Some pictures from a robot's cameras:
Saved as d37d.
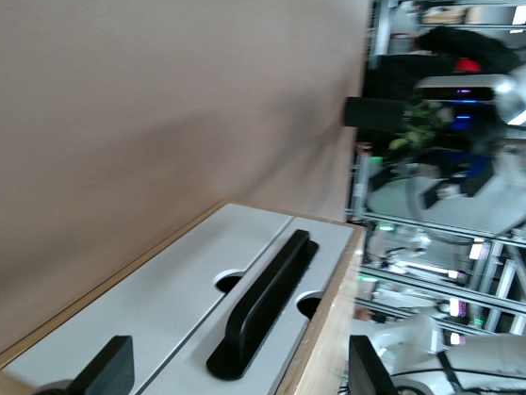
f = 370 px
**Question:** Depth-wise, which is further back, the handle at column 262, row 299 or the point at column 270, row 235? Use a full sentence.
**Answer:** Comparing the handle at column 262, row 299 with the point at column 270, row 235, the object at greater depth is the point at column 270, row 235.

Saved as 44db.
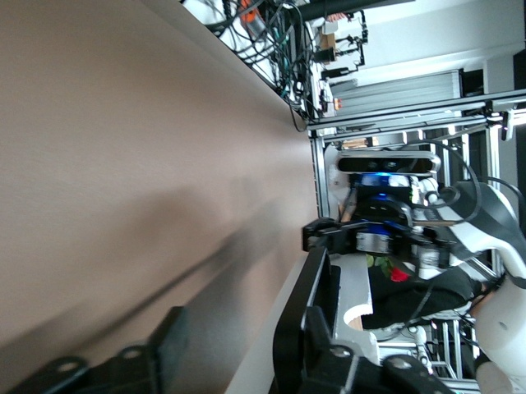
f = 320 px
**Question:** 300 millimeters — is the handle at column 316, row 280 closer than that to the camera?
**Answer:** yes

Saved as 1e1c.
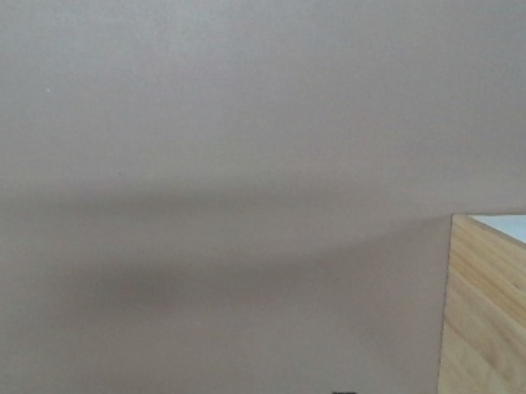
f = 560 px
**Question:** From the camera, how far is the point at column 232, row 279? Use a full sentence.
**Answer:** From the viewpoint of this photo, the point at column 232, row 279 is 604 millimeters away.

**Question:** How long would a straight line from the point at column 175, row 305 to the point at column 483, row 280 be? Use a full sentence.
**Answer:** distance from the point at column 175, row 305 to the point at column 483, row 280 is roughly 313 millimeters

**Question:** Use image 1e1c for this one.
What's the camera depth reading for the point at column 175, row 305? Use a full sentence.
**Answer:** The estimated depth of the point at column 175, row 305 from the camera is 600 millimeters.

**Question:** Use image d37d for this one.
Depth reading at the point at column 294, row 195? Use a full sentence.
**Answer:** Along the camera's viewing axis, the point at column 294, row 195 is 877 millimeters out.

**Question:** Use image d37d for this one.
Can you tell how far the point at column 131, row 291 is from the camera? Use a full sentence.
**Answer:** The estimated depth of the point at column 131, row 291 from the camera is 349 millimeters.

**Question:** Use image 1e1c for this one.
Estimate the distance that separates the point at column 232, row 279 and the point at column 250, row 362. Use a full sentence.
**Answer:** Measured point to point, the point at column 232, row 279 and the point at column 250, row 362 are 102 millimeters apart.

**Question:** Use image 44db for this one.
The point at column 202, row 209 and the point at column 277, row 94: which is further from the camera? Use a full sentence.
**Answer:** Out of the point at column 202, row 209 and the point at column 277, row 94, the one further from the camera is the point at column 277, row 94.

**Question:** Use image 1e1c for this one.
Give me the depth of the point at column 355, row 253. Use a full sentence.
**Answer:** Looking through the camera, the point at column 355, row 253 is about 621 millimeters away.

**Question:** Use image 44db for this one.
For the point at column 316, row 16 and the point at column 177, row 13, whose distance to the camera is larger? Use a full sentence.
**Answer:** When the point at column 316, row 16 and the point at column 177, row 13 are compared by camera distance, the farther is the point at column 316, row 16.

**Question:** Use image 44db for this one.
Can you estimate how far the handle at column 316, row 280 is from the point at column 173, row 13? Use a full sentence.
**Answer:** The 3D distance between the point at column 173, row 13 and the handle at column 316, row 280 comes to 336 millimeters.

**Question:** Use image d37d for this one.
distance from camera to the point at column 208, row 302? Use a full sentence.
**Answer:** The point at column 208, row 302 sits 332 millimeters from the camera.

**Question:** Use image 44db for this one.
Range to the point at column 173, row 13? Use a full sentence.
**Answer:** The estimated depth of the point at column 173, row 13 from the camera is 359 millimeters.

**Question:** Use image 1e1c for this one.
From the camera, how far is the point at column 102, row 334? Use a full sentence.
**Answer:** The point at column 102, row 334 has a depth from the camera of 593 millimeters.

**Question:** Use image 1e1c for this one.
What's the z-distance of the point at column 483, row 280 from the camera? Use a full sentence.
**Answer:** The z-distance from the camera to the point at column 483, row 280 is 576 millimeters.

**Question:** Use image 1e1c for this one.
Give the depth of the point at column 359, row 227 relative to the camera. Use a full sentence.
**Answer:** The range from the camera to the point at column 359, row 227 is 615 millimeters.

